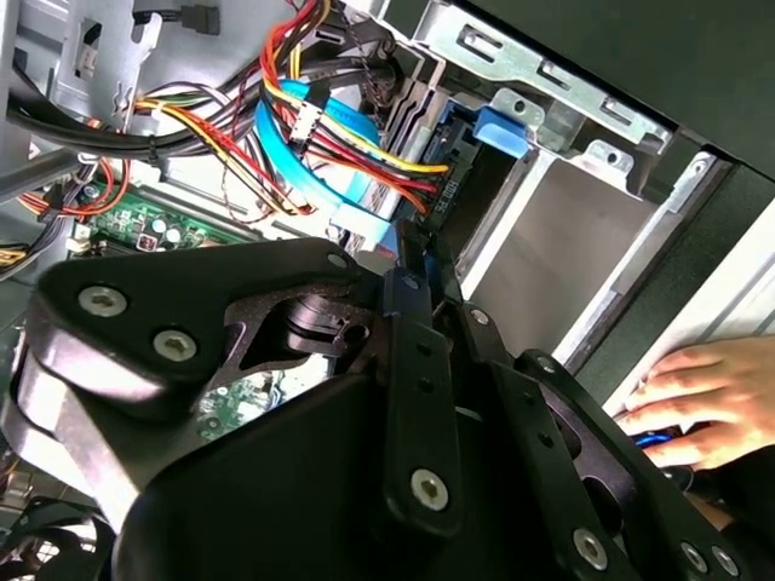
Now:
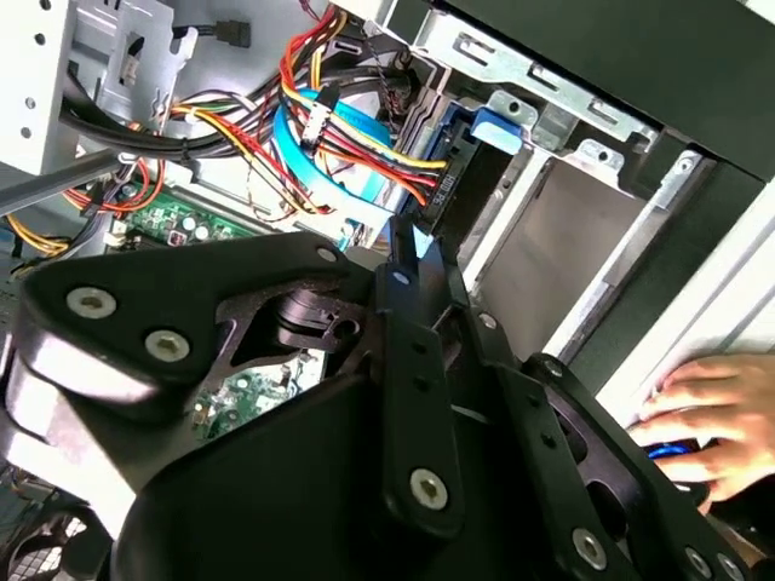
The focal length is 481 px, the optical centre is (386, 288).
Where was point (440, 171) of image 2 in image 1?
[441, 176]
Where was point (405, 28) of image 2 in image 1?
[403, 20]
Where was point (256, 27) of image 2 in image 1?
[225, 12]
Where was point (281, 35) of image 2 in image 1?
[253, 21]
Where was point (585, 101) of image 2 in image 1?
[597, 100]
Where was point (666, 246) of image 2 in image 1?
[678, 252]
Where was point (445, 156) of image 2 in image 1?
[445, 159]
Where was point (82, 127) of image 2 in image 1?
[34, 126]
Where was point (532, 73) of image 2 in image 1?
[542, 70]
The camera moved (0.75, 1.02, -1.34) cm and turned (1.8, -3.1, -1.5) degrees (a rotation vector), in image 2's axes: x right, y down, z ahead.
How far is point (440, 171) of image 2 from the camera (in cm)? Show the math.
In image 1: (441, 176)
Lens distortion: small
With the camera's turn undone = (441, 176) rotated by (-1.8, 3.1, 1.5) degrees = (470, 193)
Shift in x = 470 − 440 = 30 px
Pixels from centre = 470 − 386 = 84 px
Depth = (focal length × move right − pixels from centre × move ahead) / shift = (481 × 0.75 − 84 × (-1.34)) / 30 = (360.75 − (-112.56)) / 30 = 473.31 / 30 = 15.8 cm
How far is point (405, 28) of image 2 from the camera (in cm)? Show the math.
In image 1: (403, 20)
Lens distortion: small
With the camera's turn undone = (403, 20) rotated by (-1.8, 3.1, 1.5) degrees = (435, 39)
Shift in x = 435 − 405 = 30 px
Pixels from centre = 435 − 386 = 49 px
Depth = (focal length × move right − pixels from centre × move ahead) / shift = (481 × 0.75 − 49 × (-1.34)) / 30 = (360.75 − (-65.66)) / 30 = 426.41 / 30 = 14.2 cm
